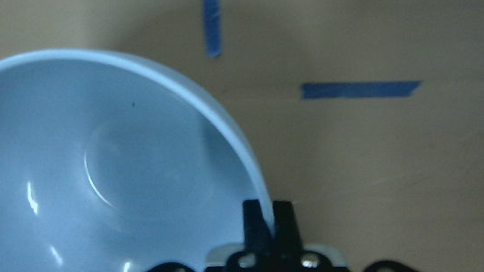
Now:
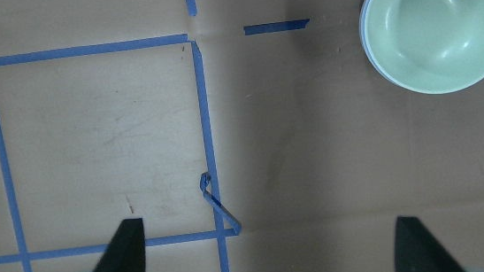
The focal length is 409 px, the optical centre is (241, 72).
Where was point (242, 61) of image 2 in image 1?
[291, 143]
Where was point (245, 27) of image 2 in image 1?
[305, 86]
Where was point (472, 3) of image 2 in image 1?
out of view
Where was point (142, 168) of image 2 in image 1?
out of view
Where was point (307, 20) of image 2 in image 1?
[416, 84]
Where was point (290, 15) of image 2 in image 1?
[387, 72]
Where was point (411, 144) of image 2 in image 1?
out of view
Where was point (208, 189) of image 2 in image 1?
out of view
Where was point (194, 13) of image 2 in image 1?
[216, 51]
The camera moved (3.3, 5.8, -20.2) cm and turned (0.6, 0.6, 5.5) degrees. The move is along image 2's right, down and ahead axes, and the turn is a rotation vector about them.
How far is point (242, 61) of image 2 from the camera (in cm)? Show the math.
Match in image 1: (291, 143)
Lens distortion: small
With the camera's turn undone = (291, 143) rotated by (-0.6, -0.6, -5.5) degrees = (294, 142)
Disparity in y = 142 - 61 = 81 px
Pixels from centre = 142 - 72 = 70 px
Depth = (focal length * move down - pixels from centre * move ahead) / disparity = (409 * 5.8 - 70 * (-20.2)) / 81 = (2372.2 - (-1414)) / 81 = 3786.2 / 81 = 46.7 cm
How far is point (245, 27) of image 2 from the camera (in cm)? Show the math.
Match in image 1: (305, 86)
Lens distortion: small
With the camera's turn undone = (305, 86) rotated by (-0.6, -0.6, -5.5) degrees = (302, 84)
Disparity in x = 302 - 245 = 57 px
Pixels from centre = 302 - 241 = 61 px
Depth = (focal length * move right - pixels from centre * move ahead) / disparity = (409 * 3.3 - 61 * (-20.2)) / 57 = (1349.7 - (-1232.2)) / 57 = 2581.9 / 57 = 45.3 cm
